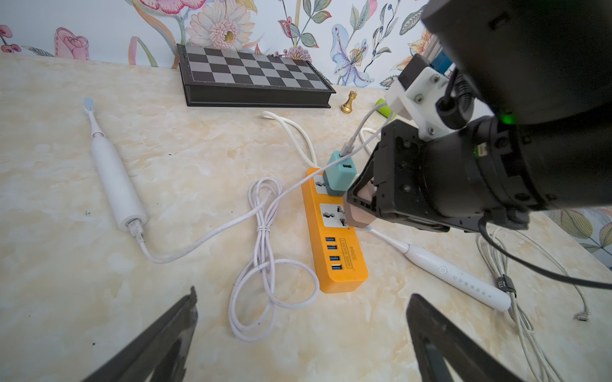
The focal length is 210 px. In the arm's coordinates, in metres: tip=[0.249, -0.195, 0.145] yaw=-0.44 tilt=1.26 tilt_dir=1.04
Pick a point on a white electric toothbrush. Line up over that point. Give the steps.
White electric toothbrush: pixel (126, 206)
Where the gripper would land: (261, 358)
Error right in the picture ≈ -0.157 m
Error up in the picture ≈ 0.113 m
Picture right, in the arm's axes = (cos(yaw), sin(yaw)) = (cos(-0.44), sin(-0.44)) = (0.905, -0.426)
Picture up, in the arm's axes = (-sin(yaw), cos(yaw)) = (0.426, 0.905)
Move = error right × picture right + error up × picture up = -0.157 × (0.905, -0.426) + 0.113 × (0.426, 0.905) = (-0.094, 0.169) m
Target = tip + move = (0.249, -0.195) + (-0.094, 0.169) = (0.155, -0.026) m
Distance to move = √((-0.094)² + 0.169²) = 0.193 m
Lined up before moving (within 0.02 m)? 0.193 ≥ 0.02, so no
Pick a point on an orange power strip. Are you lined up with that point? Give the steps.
Orange power strip: pixel (341, 268)
Where the gripper would land: (261, 358)
Error right in the picture ≈ 0.072 m
Error up in the picture ≈ 0.070 m
Picture right, in the arm's axes = (cos(yaw), sin(yaw)) = (cos(-0.44), sin(-0.44)) = (0.905, -0.426)
Picture up, in the arm's axes = (-sin(yaw), cos(yaw)) = (0.426, 0.905)
Move = error right × picture right + error up × picture up = 0.072 × (0.905, -0.426) + 0.070 × (0.426, 0.905) = (0.095, 0.033) m
Target = tip + move = (0.249, -0.195) + (0.095, 0.033) = (0.344, -0.162) m
Distance to move = √(0.095² + 0.033²) = 0.101 m
Lined up (within 0.02 m)? 0.101 ≥ 0.02, so no
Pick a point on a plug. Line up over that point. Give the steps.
Plug: pixel (338, 175)
Where the gripper would land: (261, 358)
Error right in the picture ≈ 0.065 m
Error up in the picture ≈ 0.163 m
Picture right, in the arm's axes = (cos(yaw), sin(yaw)) = (cos(-0.44), sin(-0.44)) = (0.905, -0.426)
Picture up, in the arm's axes = (-sin(yaw), cos(yaw)) = (0.426, 0.905)
Move = error right × picture right + error up × picture up = 0.065 × (0.905, -0.426) + 0.163 × (0.426, 0.905) = (0.128, 0.120) m
Target = tip + move = (0.249, -0.195) + (0.128, 0.120) = (0.377, -0.075) m
Distance to move = √(0.128² + 0.120²) = 0.175 m
Lined up before moving (within 0.02 m)? 0.175 ≥ 0.02, so no
